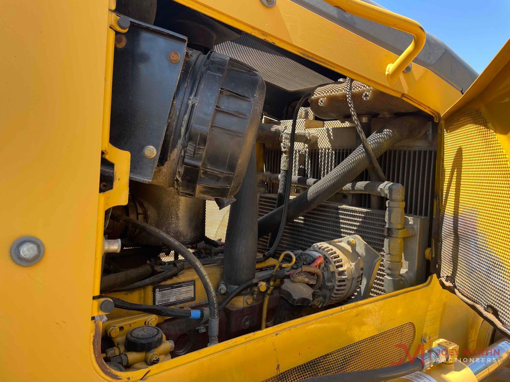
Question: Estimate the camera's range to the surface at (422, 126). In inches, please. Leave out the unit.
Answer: 62.4

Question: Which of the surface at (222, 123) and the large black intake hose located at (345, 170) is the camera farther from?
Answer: large black intake hose located at (345, 170)

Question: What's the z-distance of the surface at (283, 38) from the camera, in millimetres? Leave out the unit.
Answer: 1097

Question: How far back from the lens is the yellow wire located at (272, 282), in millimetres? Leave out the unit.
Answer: 1360

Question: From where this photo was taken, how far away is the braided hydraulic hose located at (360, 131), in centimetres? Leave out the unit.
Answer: 148.5

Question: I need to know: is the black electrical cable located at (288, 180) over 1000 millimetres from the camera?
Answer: yes

